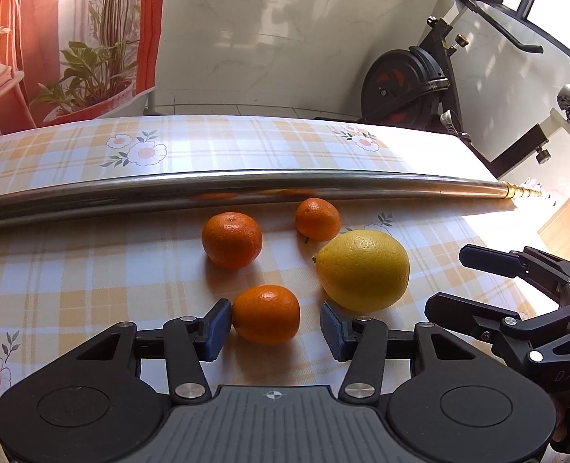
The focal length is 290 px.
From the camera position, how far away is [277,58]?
114.6cm

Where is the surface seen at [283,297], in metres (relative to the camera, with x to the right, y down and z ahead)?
(-0.001, 0.036, 0.152)

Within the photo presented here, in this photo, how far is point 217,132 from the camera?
0.950ft

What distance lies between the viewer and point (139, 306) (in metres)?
0.156

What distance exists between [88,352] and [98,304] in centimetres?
10.0

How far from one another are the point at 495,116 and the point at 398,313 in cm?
121.6

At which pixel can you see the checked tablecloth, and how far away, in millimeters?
[68,270], 152 millimeters

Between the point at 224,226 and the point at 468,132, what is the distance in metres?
1.301

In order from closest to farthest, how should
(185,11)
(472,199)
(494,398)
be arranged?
(494,398) → (472,199) → (185,11)

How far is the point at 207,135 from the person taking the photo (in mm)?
282

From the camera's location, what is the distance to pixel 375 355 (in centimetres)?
7.7

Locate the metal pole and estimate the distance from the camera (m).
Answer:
[241, 187], 0.212 m

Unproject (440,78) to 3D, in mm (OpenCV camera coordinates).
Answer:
(595, -581, 863)

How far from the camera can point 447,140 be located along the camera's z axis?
48.4cm

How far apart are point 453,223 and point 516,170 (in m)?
0.708

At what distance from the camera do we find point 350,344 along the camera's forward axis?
0.098 m

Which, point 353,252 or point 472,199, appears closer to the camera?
point 353,252

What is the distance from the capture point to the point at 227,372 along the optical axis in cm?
14.8

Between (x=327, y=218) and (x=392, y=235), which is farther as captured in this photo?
(x=392, y=235)
